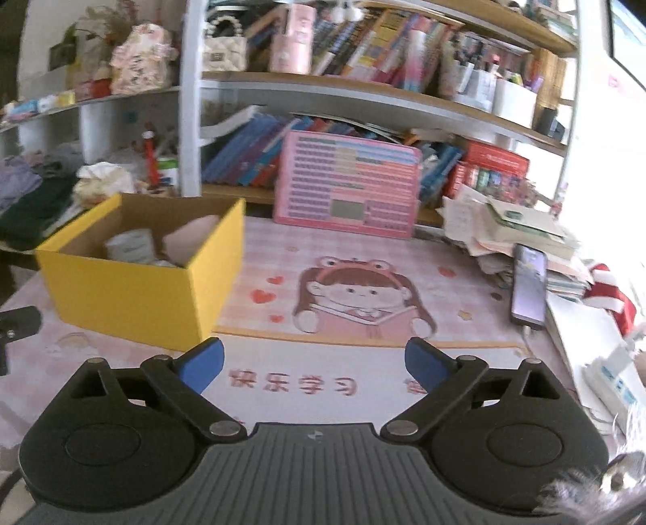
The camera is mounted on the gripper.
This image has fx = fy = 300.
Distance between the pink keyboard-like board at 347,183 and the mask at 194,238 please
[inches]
14.7
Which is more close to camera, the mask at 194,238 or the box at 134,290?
box
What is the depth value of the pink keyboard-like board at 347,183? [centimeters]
64.8
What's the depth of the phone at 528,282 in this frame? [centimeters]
43.7
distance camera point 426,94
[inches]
23.2
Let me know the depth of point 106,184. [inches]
19.9
